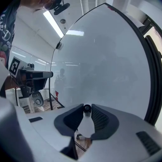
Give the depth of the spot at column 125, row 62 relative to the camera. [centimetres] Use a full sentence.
Relative to the camera, the spot at column 125, row 62 sits at a depth of 8.9 cm.

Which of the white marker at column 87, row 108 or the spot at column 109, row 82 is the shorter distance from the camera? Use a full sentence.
Comparing the white marker at column 87, row 108 and the spot at column 109, row 82, the smaller distance from the camera belongs to the white marker at column 87, row 108.

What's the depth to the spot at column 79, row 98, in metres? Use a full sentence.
Seen from the camera, the spot at column 79, row 98 lies at a depth of 0.219 m.

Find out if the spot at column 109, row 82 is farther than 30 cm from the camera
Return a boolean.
False

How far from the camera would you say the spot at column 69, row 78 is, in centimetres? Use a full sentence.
Measured from the camera, the spot at column 69, row 78 is 29.6 cm away.

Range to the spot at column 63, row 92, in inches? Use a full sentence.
From the viewpoint of this photo, the spot at column 63, row 92 is 14.3 in away.

